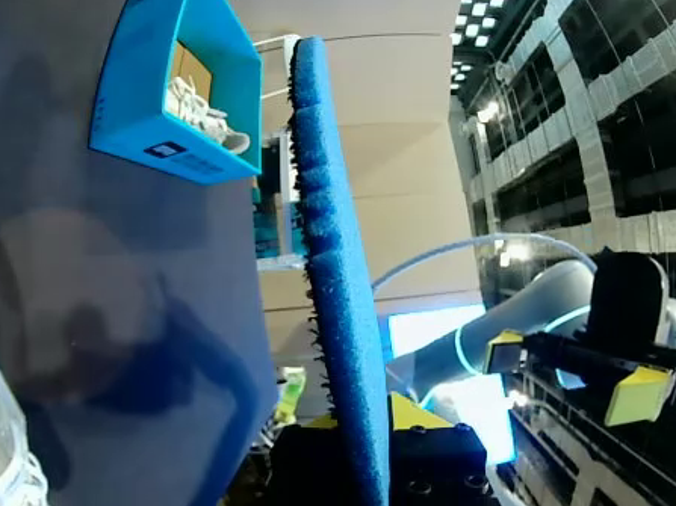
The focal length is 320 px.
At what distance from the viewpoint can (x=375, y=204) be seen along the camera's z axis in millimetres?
2467

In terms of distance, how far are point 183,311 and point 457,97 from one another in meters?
7.54

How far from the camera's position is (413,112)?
8.434 feet

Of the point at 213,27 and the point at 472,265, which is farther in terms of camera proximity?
the point at 472,265

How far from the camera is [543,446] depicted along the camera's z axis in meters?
4.62

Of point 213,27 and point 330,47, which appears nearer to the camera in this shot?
point 213,27

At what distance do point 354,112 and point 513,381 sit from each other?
6.46m

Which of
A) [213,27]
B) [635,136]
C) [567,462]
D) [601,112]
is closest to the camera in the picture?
[213,27]

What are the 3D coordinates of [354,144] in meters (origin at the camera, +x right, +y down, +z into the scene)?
(0.122, -0.915, 2.583)

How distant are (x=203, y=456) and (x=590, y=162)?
5157mm

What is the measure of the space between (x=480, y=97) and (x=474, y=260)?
5.60 m

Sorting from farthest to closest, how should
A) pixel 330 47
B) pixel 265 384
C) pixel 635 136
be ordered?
pixel 635 136 > pixel 330 47 > pixel 265 384

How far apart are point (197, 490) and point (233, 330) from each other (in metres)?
0.41

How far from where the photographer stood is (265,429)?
1412 millimetres

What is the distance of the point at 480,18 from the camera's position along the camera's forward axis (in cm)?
424.8

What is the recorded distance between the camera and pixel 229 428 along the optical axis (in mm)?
620

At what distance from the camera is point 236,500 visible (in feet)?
5.17

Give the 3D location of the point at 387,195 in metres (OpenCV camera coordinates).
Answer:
(0.386, -0.455, 2.474)

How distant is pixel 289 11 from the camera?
5.617 ft

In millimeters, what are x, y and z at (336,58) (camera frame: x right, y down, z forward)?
(-61, -1515, 2161)

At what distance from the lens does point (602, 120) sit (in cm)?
298.0

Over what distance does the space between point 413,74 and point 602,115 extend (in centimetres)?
304.9

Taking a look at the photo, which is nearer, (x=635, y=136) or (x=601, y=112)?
(x=635, y=136)
